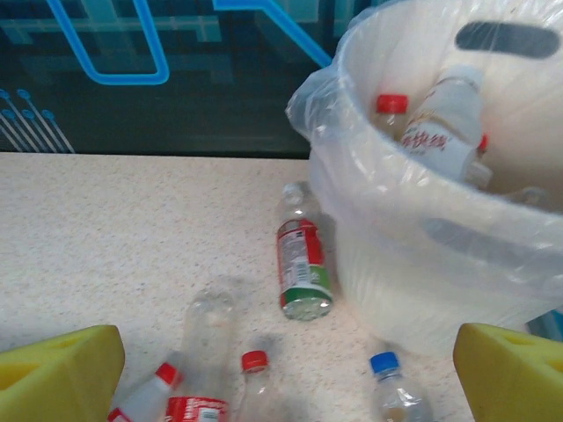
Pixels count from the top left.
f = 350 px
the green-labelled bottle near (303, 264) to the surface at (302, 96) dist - 22.0 cm.
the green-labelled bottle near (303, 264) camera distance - 41.2 cm.
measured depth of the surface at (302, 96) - 24.5 cm.
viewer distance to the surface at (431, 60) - 34.4 cm.
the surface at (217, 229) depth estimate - 52.8 cm.
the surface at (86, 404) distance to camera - 7.8 cm.
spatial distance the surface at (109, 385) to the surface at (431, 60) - 37.9 cm.
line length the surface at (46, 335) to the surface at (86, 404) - 46.3 cm.
